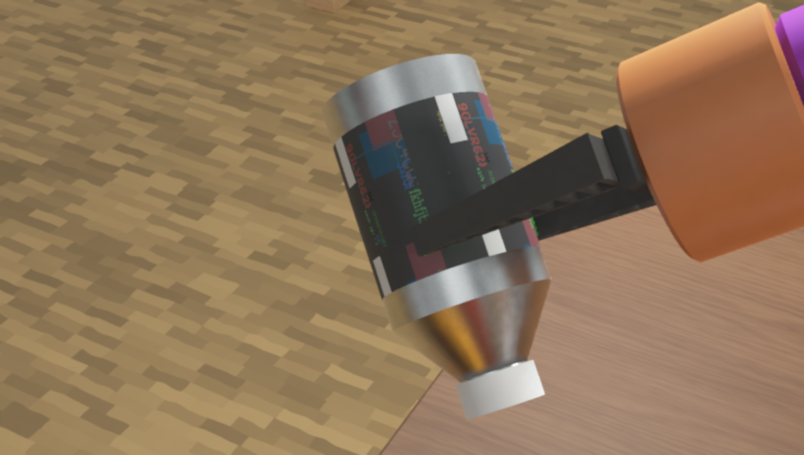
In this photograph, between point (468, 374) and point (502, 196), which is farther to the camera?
point (468, 374)

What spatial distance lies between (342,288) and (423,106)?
1.224 meters

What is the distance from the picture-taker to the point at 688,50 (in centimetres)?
35.6

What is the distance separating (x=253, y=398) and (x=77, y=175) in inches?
24.28

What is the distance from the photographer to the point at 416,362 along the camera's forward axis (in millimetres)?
1483

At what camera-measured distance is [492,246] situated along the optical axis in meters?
0.387

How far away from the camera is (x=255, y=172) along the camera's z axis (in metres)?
1.849

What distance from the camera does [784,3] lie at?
2.387 meters

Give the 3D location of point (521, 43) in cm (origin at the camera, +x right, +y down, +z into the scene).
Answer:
(24.1, -37.0, 223.0)

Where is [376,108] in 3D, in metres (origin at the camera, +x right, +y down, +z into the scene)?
(-0.009, -0.042, 0.396)

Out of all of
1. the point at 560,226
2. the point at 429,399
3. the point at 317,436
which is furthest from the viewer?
the point at 317,436

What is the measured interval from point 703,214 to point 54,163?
1663 mm

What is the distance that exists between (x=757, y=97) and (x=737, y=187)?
0.093ft

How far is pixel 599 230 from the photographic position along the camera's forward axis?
2.116 feet

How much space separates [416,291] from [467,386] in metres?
0.040

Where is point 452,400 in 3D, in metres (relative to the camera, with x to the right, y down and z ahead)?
(0.024, 0.083, 0.534)

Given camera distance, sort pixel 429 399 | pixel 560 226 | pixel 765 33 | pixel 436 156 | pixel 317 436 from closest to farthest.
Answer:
pixel 765 33
pixel 436 156
pixel 560 226
pixel 429 399
pixel 317 436

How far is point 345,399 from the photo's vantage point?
1.427m

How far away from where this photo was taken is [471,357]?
393mm

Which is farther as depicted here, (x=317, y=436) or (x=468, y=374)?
(x=317, y=436)

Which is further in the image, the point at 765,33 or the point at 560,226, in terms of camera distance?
the point at 560,226

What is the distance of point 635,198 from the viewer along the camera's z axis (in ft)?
1.380

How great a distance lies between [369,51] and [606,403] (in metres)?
1.726
